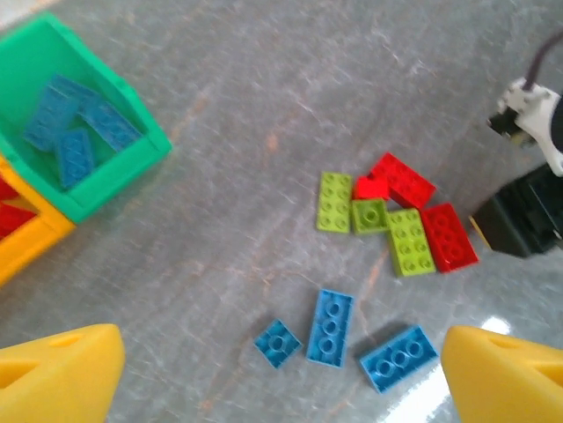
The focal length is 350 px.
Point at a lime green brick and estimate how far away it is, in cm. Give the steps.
Location: (411, 253)
Edge pixels: (402, 210), (416, 274)
Apparent size = sqrt((416 - 402)^2 + (274 - 210)^2) = 66 px
Physical size ≈ 6.4 cm
Distance from the camera = focal length * physical size / apparent size = 350 * 6.4 / 66 = 33.9 cm
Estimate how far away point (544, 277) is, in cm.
34.8
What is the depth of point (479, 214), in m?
0.31
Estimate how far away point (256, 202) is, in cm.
37.0
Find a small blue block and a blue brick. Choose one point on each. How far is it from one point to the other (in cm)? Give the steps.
Small blue block: pixel (403, 354), depth ≈ 30.5 cm
Blue brick: pixel (278, 344), depth ≈ 30.9 cm
Gap in the image plane ≈ 11.1 cm
Depth gap = 30.9 - 30.5 = 0.4 cm
Distance = sqrt(gap in the image plane^2 + depth gap^2) = sqrt(11.1^2 + 0.4^2) = 11.1 cm
